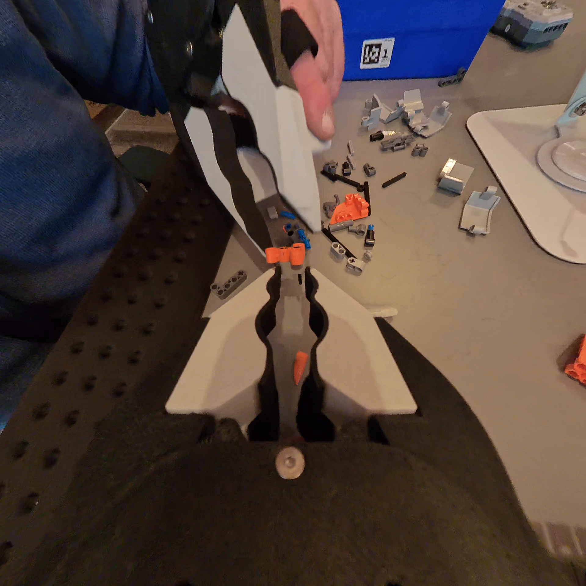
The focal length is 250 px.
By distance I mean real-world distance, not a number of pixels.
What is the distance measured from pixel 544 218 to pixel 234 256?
0.29 m

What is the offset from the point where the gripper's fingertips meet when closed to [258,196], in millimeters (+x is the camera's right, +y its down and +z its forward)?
(-25, -52, 19)

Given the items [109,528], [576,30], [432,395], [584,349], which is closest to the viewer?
[109,528]

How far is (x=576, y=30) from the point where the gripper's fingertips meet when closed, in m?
0.66

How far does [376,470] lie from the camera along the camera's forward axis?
48 millimetres

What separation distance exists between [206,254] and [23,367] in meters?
0.17

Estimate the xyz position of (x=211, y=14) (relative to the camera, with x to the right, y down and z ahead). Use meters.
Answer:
(-0.039, -0.134, 0.118)

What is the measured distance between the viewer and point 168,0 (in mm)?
128

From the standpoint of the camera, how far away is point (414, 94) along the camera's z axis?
0.31m

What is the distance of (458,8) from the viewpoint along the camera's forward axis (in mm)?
289

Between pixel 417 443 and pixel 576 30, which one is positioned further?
pixel 576 30

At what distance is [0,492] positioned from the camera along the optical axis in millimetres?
142

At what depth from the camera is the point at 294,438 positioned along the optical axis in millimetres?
164

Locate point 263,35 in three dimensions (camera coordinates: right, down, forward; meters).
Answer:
(-0.013, -0.110, 0.105)

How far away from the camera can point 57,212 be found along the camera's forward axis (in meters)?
0.20

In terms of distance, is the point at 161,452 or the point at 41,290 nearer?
the point at 161,452

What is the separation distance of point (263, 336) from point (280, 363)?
92 millimetres

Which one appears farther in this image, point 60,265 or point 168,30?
point 60,265

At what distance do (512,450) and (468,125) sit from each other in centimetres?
34.1

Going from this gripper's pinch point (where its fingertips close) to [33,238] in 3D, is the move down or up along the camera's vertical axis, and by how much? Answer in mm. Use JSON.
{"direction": "up", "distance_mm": 27}

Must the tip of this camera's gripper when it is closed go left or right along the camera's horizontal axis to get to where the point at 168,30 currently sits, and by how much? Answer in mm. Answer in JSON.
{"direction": "left", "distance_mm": 70}

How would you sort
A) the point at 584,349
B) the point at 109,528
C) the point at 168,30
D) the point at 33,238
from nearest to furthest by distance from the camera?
the point at 109,528, the point at 168,30, the point at 584,349, the point at 33,238

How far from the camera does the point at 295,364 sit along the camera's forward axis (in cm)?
18.0

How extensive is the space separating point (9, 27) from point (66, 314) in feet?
0.68

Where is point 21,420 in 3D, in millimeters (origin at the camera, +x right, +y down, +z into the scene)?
(-177, 83, 160)

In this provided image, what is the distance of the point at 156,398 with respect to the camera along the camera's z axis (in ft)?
0.21

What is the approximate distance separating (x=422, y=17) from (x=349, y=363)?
0.44m
